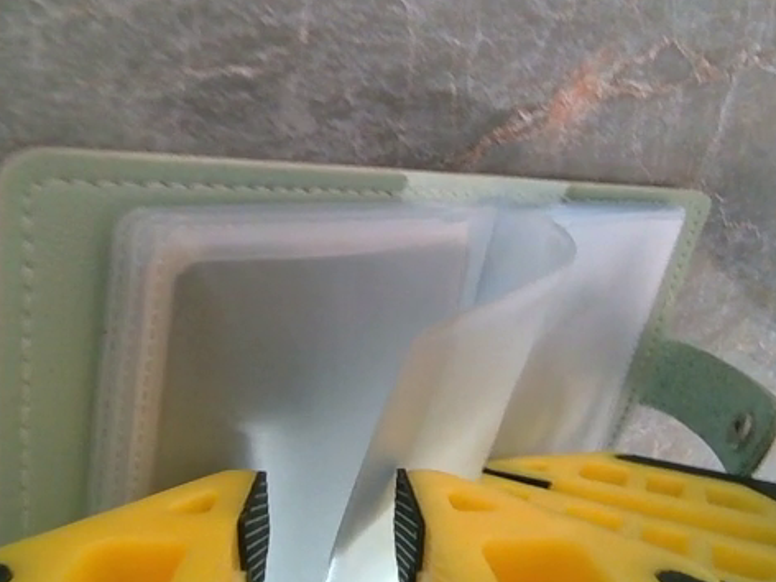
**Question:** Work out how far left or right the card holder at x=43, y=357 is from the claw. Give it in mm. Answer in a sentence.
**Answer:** The off-center distance of the card holder at x=43, y=357 from the gripper centerline is 37 mm left.

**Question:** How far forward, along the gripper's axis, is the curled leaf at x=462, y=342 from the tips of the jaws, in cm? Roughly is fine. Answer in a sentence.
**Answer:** The along-axis distance from the fingertips to the curled leaf at x=462, y=342 works out to 3 cm.

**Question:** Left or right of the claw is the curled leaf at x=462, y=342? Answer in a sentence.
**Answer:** In this image, the curled leaf at x=462, y=342 sits on the gripper's right.

